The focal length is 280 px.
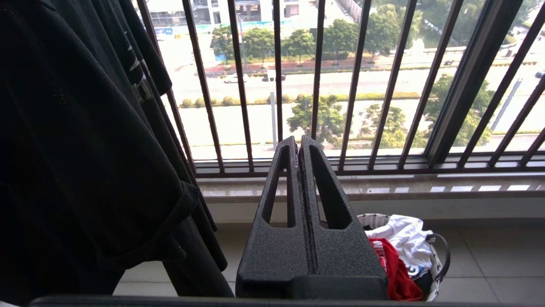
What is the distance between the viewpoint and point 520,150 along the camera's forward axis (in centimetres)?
115.0

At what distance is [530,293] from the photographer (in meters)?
1.069

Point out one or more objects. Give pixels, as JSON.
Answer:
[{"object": "black T-shirt", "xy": [84, 149]}, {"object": "window railing", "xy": [316, 81]}]

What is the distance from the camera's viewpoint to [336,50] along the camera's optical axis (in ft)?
2.823

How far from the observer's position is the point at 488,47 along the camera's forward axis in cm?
84.2

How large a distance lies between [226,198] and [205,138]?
26.4 cm

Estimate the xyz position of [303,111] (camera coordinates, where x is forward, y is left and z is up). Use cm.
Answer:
(102.1, -11.7, 16.6)

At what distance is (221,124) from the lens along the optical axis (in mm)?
1070

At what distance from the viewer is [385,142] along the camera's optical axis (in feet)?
3.705

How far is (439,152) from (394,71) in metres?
0.450

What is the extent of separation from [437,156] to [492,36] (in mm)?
478

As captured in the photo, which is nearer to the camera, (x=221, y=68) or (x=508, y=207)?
(x=221, y=68)

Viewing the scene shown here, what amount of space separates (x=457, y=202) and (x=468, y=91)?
1.574 feet

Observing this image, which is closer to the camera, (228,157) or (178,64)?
(178,64)

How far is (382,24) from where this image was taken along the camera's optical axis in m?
0.806

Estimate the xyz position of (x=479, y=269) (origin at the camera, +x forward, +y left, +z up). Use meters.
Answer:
(1.143, -0.870, -0.472)

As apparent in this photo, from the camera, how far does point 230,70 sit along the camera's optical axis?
2.991ft
